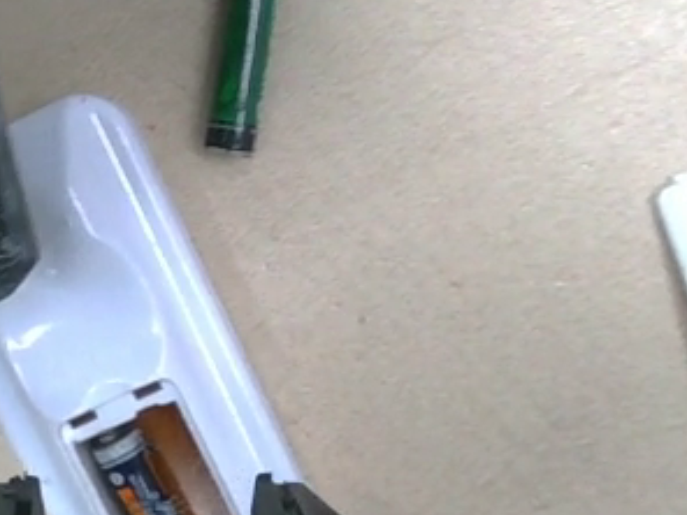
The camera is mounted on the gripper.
| the spot at column 309, row 35 depth (from camera) | 201 millimetres |
| sensor-to-spot at column 532, row 198 distance | 208 millimetres |
| the spot at column 240, row 165 distance from viewpoint | 202 millimetres |
| the spot at column 340, row 312 z distance from camera | 207 millimetres |
